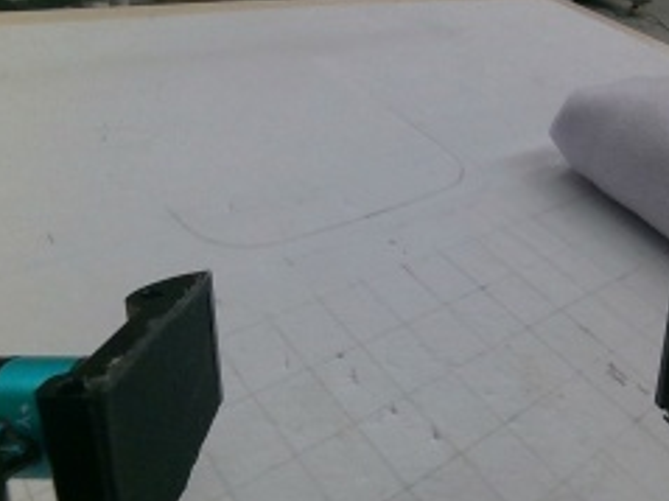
<question>How much distance separates the camera from pixel 51,219?</question>
<answer>I'd say 0.225 m.</answer>
<question>how far away is pixel 222,194 from the camera in this shot</question>
<answer>It's 0.252 m away.</answer>
<question>Which is closest to the camera between pixel 580,370 and pixel 312,250?</question>
<answer>Pixel 580,370 is in front.</answer>
